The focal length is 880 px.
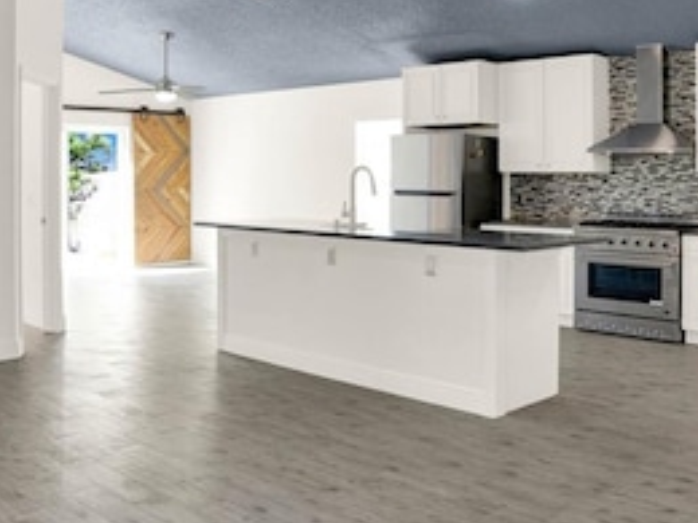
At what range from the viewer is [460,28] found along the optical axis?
7.64 meters

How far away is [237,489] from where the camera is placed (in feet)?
12.5

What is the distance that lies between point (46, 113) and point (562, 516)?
17.3 feet

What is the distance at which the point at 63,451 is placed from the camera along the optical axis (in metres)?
4.25

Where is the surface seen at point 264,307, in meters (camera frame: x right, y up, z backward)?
(-0.61, -0.31, -6.32)

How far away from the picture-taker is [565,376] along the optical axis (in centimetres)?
590

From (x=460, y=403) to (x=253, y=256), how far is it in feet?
6.62

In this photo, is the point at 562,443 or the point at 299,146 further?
the point at 299,146

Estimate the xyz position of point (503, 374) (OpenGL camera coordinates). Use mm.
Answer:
(844, -606, -4984)

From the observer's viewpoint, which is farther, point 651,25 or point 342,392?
point 651,25

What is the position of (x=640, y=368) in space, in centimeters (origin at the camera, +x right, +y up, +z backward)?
(197, -71, -617)

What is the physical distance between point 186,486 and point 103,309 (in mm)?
4981

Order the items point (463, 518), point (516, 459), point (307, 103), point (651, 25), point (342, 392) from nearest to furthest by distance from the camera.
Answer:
1. point (463, 518)
2. point (516, 459)
3. point (342, 392)
4. point (651, 25)
5. point (307, 103)

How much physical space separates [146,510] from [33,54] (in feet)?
14.4

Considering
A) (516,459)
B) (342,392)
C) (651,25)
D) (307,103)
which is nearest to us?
(516,459)

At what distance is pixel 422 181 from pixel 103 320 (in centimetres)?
320

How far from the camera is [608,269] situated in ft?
24.0

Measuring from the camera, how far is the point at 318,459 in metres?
4.21

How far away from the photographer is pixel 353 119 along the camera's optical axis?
10295 mm

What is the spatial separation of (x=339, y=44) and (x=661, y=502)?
243 inches

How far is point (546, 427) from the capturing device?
4778 mm

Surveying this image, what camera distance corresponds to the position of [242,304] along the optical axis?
21.3 ft

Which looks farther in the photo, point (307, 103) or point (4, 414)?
point (307, 103)
